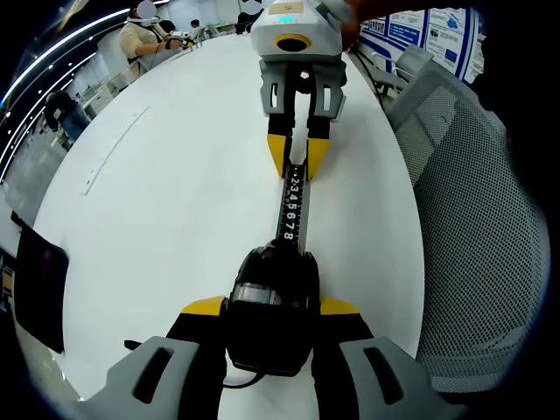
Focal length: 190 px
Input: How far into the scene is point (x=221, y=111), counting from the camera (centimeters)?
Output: It's roughly 30.0 centimeters from the lens.
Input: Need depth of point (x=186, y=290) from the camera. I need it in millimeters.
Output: Approximately 165 millimeters.
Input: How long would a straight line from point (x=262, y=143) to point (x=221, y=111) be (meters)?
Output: approx 0.135 meters
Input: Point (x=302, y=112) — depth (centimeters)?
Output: About 27.9 centimeters from the camera.
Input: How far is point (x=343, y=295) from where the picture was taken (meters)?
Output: Point (x=343, y=295) sits about 0.158 meters away.
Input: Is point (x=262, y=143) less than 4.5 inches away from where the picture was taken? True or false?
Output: False
